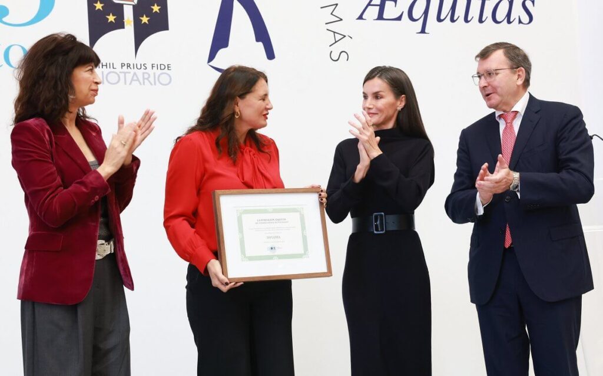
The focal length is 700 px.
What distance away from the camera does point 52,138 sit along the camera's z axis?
7.74 feet

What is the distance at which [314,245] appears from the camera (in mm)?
2709

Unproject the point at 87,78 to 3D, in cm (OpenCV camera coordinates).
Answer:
(-75, -38, 246)

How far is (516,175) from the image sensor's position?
105 inches

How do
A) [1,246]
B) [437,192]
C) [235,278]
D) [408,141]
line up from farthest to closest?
[437,192] > [1,246] > [408,141] > [235,278]

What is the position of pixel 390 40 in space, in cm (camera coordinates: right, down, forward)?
(57, -94, 447)

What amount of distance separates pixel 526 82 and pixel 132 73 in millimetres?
2126

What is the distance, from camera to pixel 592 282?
2.81 meters

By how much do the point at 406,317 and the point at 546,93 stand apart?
2641mm

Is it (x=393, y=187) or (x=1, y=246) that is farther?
(x=1, y=246)

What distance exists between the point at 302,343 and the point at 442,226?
1181 mm

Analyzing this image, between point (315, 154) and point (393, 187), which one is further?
point (315, 154)

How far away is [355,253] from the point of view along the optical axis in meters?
2.86

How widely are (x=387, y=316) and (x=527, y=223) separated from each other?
2.16 ft

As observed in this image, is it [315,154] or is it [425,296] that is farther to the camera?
[315,154]

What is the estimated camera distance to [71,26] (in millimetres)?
3812

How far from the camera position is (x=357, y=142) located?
2992mm

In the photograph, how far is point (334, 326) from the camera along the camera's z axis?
171 inches

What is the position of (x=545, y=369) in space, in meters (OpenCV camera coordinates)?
(0.94, 0.70, 2.71)

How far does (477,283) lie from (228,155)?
44.2 inches

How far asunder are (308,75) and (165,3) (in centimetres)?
94

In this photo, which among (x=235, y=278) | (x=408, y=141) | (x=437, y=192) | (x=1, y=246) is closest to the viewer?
(x=235, y=278)

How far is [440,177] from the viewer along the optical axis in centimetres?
458
